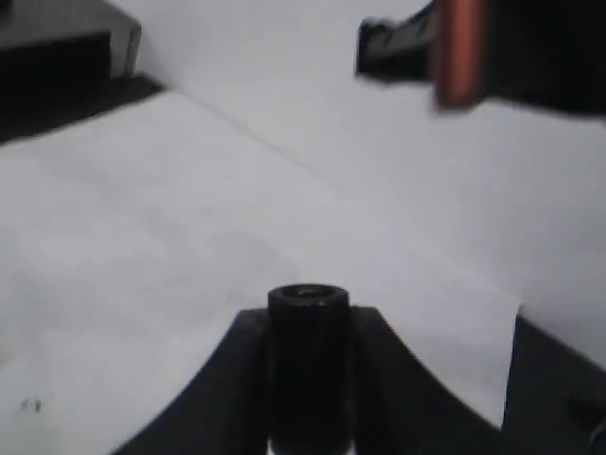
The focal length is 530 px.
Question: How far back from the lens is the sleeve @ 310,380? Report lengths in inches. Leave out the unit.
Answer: 4.3

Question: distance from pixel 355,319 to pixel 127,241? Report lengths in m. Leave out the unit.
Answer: 0.513

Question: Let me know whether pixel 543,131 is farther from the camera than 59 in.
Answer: no

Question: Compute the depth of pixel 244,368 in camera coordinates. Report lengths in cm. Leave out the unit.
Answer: 9.1

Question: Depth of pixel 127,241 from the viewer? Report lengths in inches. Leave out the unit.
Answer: 22.9

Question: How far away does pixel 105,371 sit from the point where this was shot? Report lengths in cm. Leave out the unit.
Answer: 45.5

